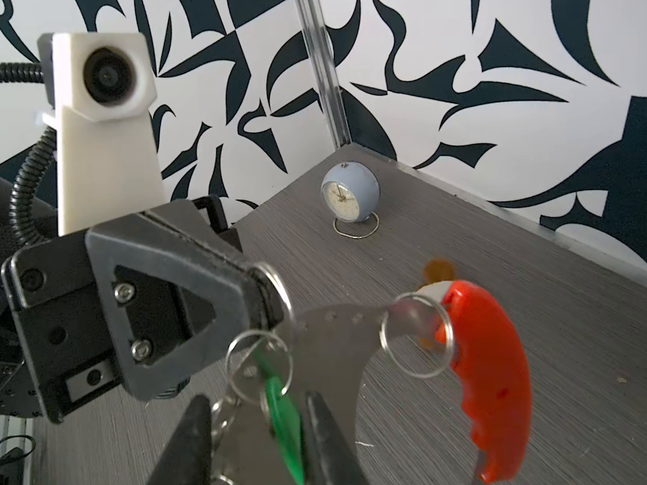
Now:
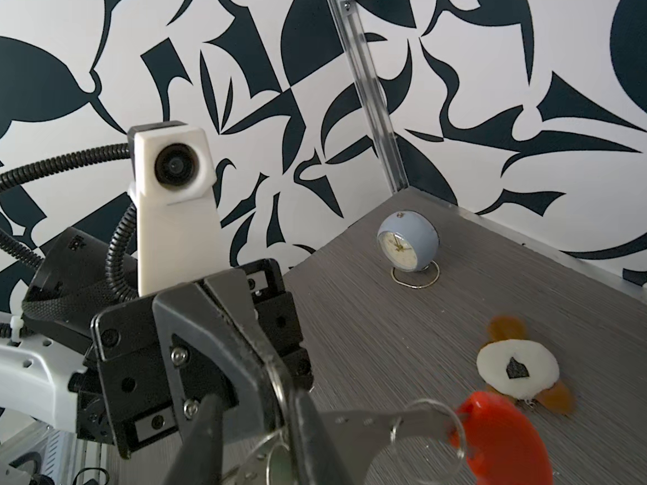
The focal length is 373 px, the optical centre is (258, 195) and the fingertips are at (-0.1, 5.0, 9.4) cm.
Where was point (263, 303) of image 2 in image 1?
[216, 233]
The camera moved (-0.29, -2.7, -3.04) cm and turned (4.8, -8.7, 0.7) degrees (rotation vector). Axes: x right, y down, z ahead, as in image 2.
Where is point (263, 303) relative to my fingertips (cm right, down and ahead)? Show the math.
Same point in image 1: (216, 233)
Lens distortion: small, but non-square pixels can throw off triangulation
Estimated depth ~ 21.0 cm
Right of the camera ~ 0.3 cm
Down from the camera ~ 5.7 cm
From the fingertips = (right, down, depth) - fingertips = (0.3, 5.7, 21.0) - (-0.1, 5.0, 9.4) = (0.4, 0.7, 11.6) cm
Between the fingers? no
